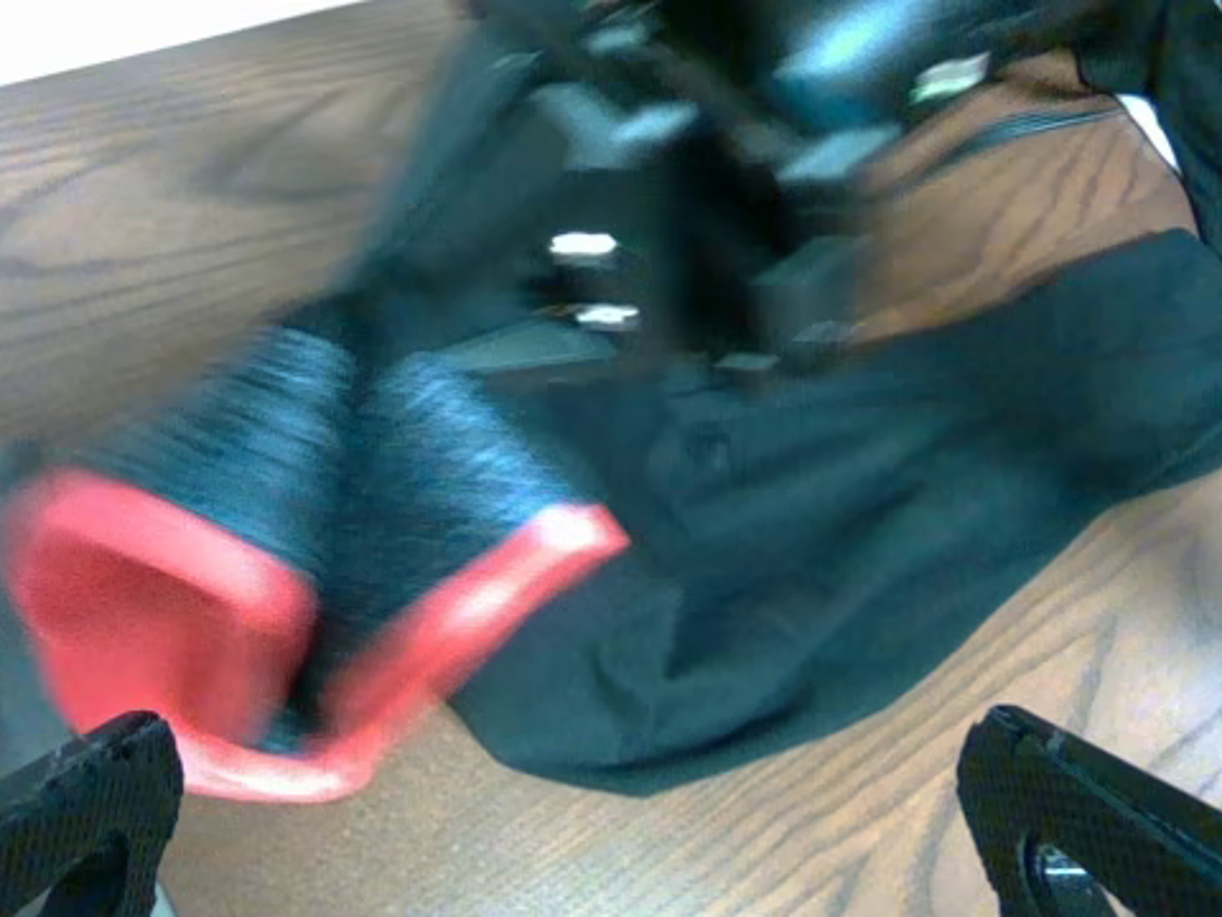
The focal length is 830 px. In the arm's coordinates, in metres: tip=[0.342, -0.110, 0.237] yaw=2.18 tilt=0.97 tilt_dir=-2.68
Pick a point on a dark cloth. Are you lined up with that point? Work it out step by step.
Dark cloth: pixel (849, 508)
Where the gripper would land if lowered vertically: (429, 855)
Offset right in the picture ≈ 0.190 m
Offset up in the picture ≈ 0.157 m
Picture right, in the arm's axes = (cos(yaw), sin(yaw)) = (cos(2.18), sin(2.18)) = (-0.572, 0.820)
Picture up, in the arm's axes = (-sin(yaw), cos(yaw)) = (-0.820, -0.572)
Move = offset right * picture right + offset up * picture up = 0.190 * (-0.572, 0.820) + 0.157 * (-0.820, -0.572) = (-0.237, 0.066) m
New position = tip + move = (0.342, -0.110) + (-0.237, 0.066) = (0.105, -0.044) m
Distance to move = sqrt((-0.237)^2 + 0.066^2) = 0.246 m
Lined up (within 0.02 m)? 0.246 >= 0.02, so no
